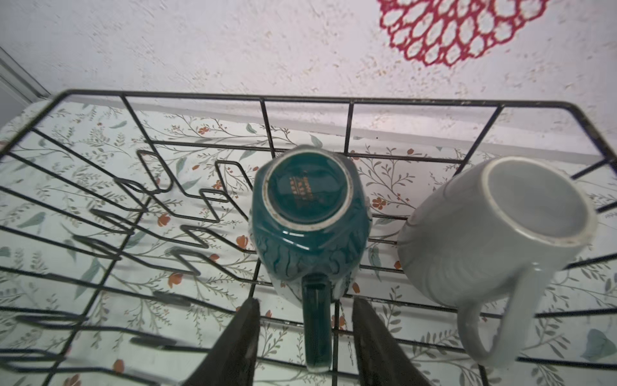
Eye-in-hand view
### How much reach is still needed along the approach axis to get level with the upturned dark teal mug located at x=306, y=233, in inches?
0.7 in

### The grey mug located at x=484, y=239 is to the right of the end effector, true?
Yes

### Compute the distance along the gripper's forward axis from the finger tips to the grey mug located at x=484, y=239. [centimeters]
3.3 cm

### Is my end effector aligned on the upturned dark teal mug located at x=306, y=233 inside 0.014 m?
No

